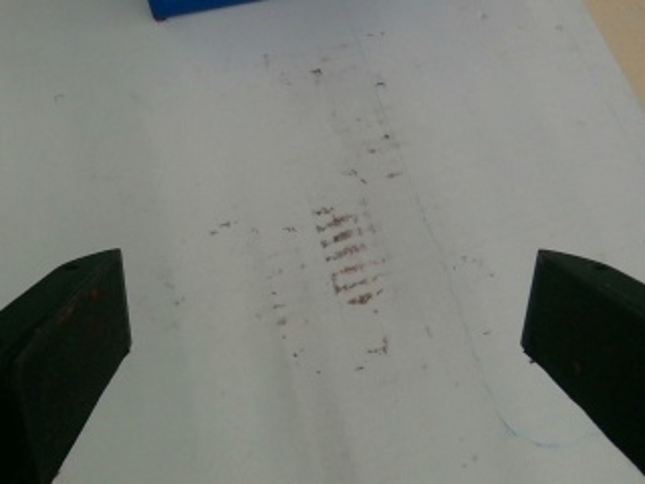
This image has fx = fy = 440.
Question: Which is the far one, the point at (635, 240) or the point at (577, 305)?
A: the point at (635, 240)
B: the point at (577, 305)
Answer: A

Question: I want to know how far the point at (317, 170) is from the camera.
A: 2 in
B: 13 in
C: 7 in
D: 4 in
Answer: B

Question: How far off is the point at (35, 452) from the point at (577, 305)?
A: 16 in
B: 4 in
C: 8 in
Answer: B

Question: How far is the point at (144, 71) from the point at (67, 236)?
A: 18 in
B: 6 in
C: 3 in
D: 10 in
Answer: B

